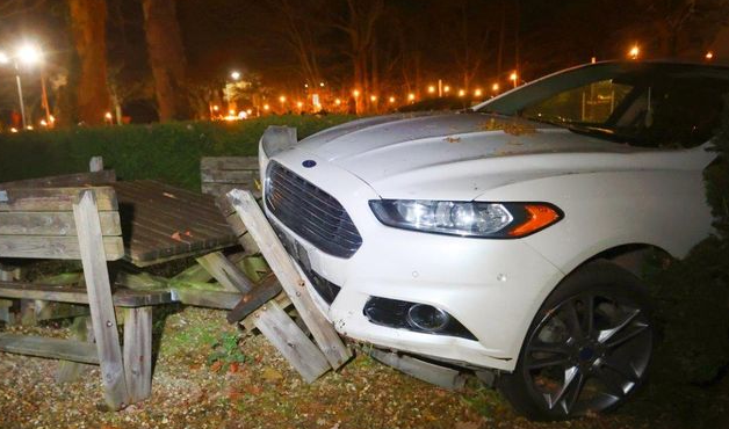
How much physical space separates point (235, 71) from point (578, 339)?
34727 millimetres

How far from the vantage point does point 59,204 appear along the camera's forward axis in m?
3.19

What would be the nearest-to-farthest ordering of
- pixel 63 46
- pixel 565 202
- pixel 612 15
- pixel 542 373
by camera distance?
pixel 565 202, pixel 542 373, pixel 612 15, pixel 63 46

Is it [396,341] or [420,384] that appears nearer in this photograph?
[396,341]

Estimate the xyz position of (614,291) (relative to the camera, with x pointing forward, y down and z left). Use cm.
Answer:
(306, 39, -127)

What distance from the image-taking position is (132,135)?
817cm

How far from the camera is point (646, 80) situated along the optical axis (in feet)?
14.6

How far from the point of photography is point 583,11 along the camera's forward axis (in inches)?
949

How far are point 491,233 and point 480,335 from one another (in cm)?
47

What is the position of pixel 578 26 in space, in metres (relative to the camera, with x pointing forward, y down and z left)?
(25.98, -8.13, -9.20)

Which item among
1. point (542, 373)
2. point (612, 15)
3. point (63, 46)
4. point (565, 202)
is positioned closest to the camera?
point (565, 202)

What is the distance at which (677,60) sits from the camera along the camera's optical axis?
4344 mm

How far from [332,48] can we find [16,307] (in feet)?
90.6

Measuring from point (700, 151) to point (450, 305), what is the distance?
176cm

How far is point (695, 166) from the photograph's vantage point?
129 inches

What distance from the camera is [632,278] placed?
3.13m

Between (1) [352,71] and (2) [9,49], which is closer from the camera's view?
(2) [9,49]

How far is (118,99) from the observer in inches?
1742

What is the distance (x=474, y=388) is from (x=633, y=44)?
81.7 ft

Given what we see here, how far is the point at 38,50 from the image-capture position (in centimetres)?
2366

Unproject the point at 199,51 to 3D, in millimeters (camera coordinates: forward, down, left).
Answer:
(31656, -8823, 8967)

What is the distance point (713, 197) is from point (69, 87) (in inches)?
725

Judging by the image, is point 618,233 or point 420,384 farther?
point 420,384
